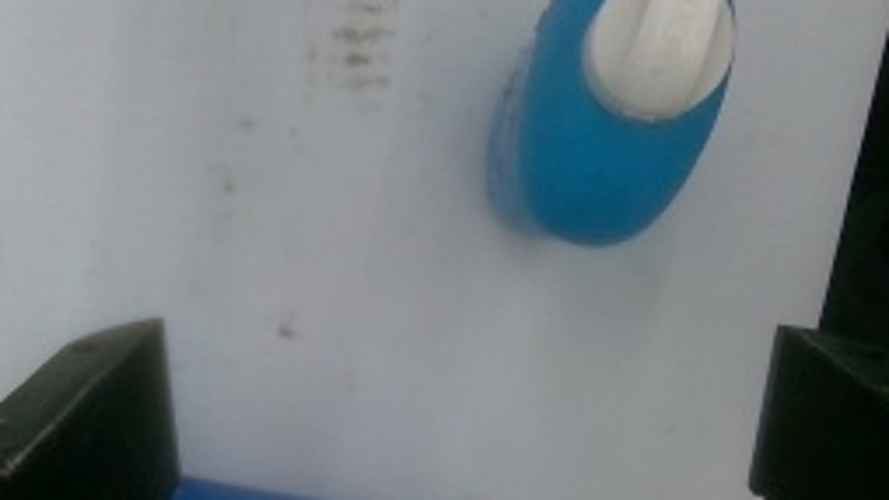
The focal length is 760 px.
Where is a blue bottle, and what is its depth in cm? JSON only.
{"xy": [617, 85], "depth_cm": 17.7}
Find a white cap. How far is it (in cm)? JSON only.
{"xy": [659, 47], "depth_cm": 16.7}
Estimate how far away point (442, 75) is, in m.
0.357
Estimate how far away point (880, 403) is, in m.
0.079
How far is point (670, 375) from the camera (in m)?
0.376
